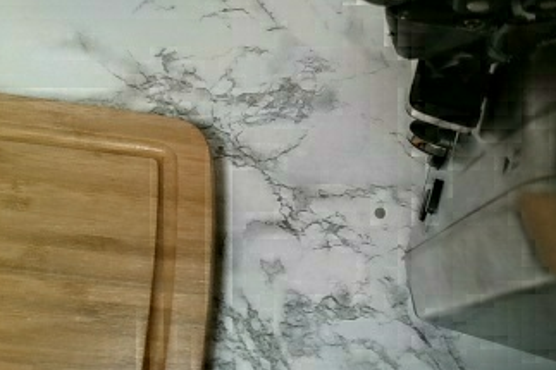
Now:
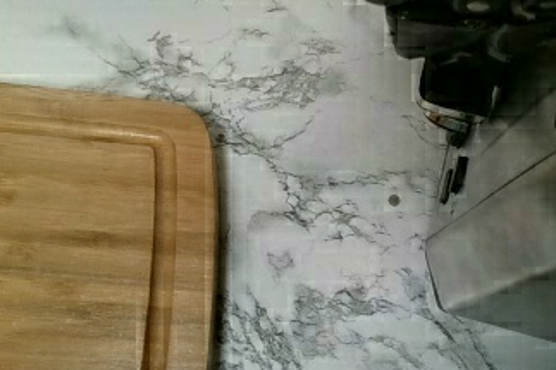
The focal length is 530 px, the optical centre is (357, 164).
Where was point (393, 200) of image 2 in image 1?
[379, 213]
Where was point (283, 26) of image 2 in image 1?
[281, 45]
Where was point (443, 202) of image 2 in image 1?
[421, 219]
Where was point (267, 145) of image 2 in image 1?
[263, 158]
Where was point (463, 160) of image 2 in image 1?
[439, 183]
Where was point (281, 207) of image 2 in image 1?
[274, 217]
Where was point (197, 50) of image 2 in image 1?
[200, 66]
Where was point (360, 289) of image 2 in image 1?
[345, 296]
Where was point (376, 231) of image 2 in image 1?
[362, 241]
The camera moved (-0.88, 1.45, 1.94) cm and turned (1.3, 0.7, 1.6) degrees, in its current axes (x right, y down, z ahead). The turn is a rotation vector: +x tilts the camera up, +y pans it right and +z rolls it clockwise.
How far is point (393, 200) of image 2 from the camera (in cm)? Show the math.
Match in image 1: (379, 213)
Lens distortion: small
Without the rotation = (379, 213) rotated by (-1.3, -0.7, -1.6) degrees = (374, 225)
Shift in y = 225 - 200 = 25 px
Pixels from centre = 225 - 164 = 61 px
Depth = (focal length * move down - pixels from centre * move ahead) / shift = (530 * 1.45 - 61 * 1.94) / 25 = (768.5 - 118.34) / 25 = 650.16 / 25 = 26.0 cm
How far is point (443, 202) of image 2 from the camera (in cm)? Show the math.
Match in image 1: (421, 219)
Lens distortion: small
Without the rotation = (421, 219) rotated by (-1.3, -0.7, -1.6) degrees = (416, 229)
Shift in x = 416 - 443 = -27 px
Pixels from centre = 416 - 357 = 59 px
Depth = (focal length * move right - pixels from centre * move ahead) / shift = (530 * (-0.88) - 59 * 1.94) / (-27) = (-466.4 - 114.46) / (-27) = -580.86 / (-27) = 21.5 cm
